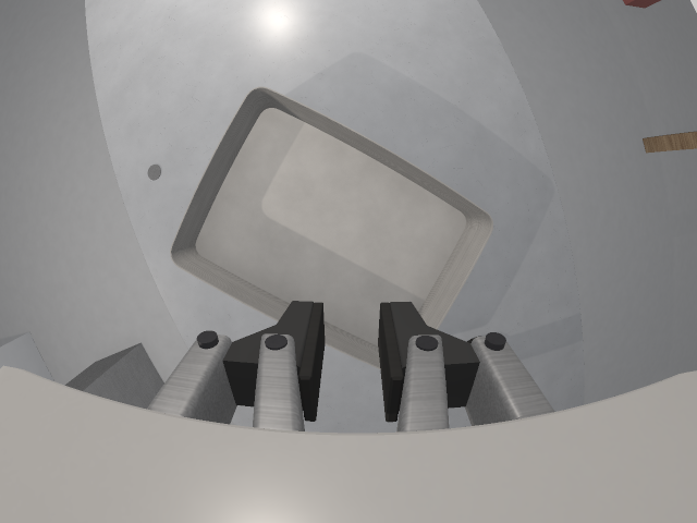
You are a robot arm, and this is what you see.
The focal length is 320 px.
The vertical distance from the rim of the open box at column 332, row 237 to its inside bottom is 87mm.
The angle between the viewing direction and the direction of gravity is 10 degrees.
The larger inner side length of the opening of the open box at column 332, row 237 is 365mm.
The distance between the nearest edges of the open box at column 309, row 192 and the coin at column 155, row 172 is 106mm.
